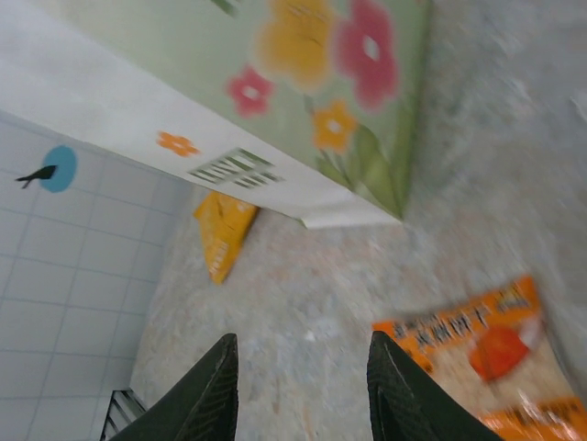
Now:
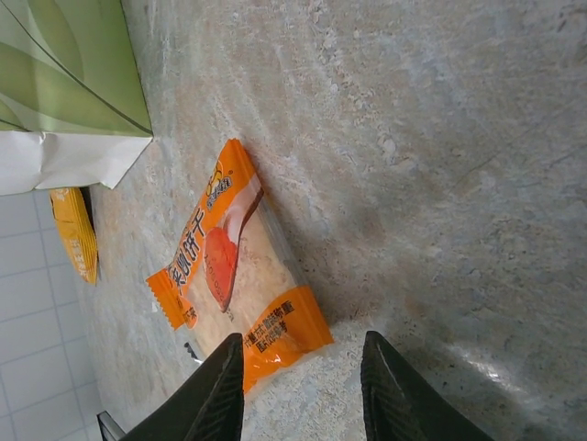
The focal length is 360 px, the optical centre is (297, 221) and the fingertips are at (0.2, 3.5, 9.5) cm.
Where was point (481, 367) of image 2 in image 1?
out of view
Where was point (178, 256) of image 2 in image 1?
[434, 325]
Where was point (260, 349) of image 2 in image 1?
[521, 423]
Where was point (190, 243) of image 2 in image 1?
[460, 323]
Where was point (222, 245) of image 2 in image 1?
[508, 341]
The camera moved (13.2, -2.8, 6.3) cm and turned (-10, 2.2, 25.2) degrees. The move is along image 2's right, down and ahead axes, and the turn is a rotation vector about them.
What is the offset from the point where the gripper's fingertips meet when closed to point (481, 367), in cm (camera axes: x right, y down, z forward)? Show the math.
Match in image 1: out of view, so can't triangulate
Estimated depth ≈ 7.8 cm
Right of the camera = (x − centre x) × depth / focal length = (481 − 297) × 7.8 / 360 = 4.0 cm
Down from the camera = (y − centre y) × depth / focal length = (367 − 221) × 7.8 / 360 = 3.2 cm
From the fingertips = (right, down, depth) − fingertips = (4.0, 3.2, 7.8) − (0.2, 3.5, 9.5) = (3.8, -0.3, -1.7) cm
Between the fingers? maybe
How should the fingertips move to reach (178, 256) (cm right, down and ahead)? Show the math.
Match in image 1: (434, 325)
Lens distortion: small
With the camera's turn undone = (434, 325) rotated by (10, -2.2, -25.2) degrees = (433, 198)
Parallax in x = 433 − 178 = 255 px
Pixels from centre = 433 − 297 = 136 px
Depth = (focal length × move right − pixels from centre × move ahead) / parallax = (360 × 13.2 − 136 × 6.3) / 255 = (4752 − 856.8) / 255 = 3895.2 / 255 = 15.3 cm
Right of the camera = (x − centre x) × depth / focal length = (178 − 297) × 15.3 / 360 = -5.1 cm
Down from the camera = (y − centre y) × depth / focal length = (256 − 221) × 15.3 / 360 = 1.5 cm
From the fingertips = (right, down, depth) − fingertips = (-5.1, 1.5, 15.3) − (0.2, 3.5, 9.5) = (-5.3, -2.0, 5.8) cm
Between the fingers? no
